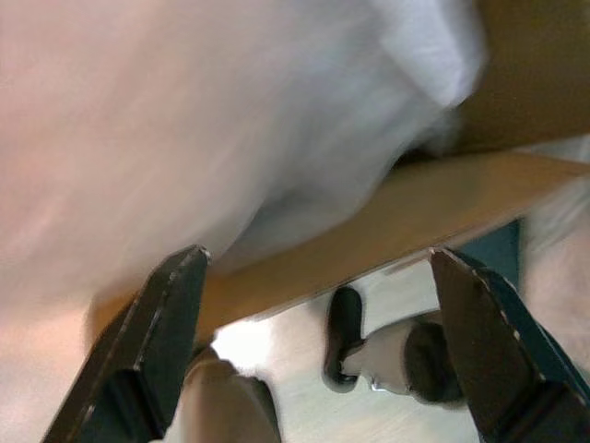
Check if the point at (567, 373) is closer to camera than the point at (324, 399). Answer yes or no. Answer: yes
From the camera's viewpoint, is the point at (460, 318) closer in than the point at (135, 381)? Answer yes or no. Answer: no
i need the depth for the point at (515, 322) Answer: approximately 7.4 cm
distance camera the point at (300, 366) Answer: approximately 66.2 cm
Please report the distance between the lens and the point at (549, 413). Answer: approximately 6.7 cm
